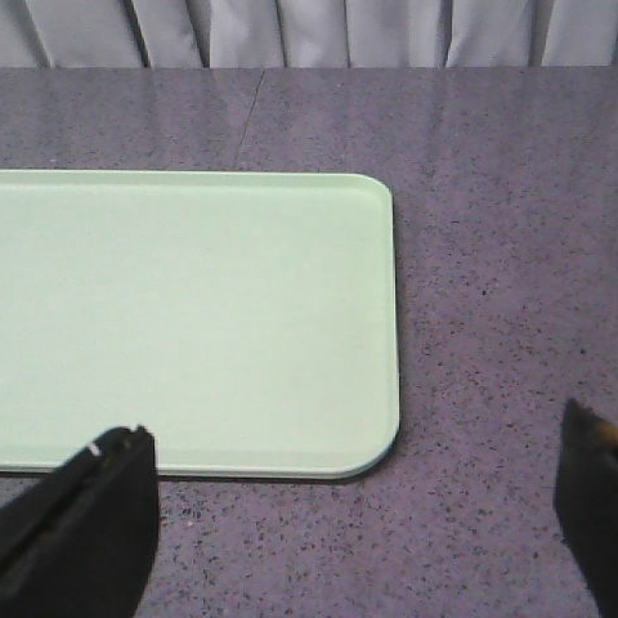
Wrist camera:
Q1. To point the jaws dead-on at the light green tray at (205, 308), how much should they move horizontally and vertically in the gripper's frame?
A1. left by 8.7 cm, down by 7.3 cm

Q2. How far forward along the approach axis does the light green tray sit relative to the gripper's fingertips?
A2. 26.1 cm

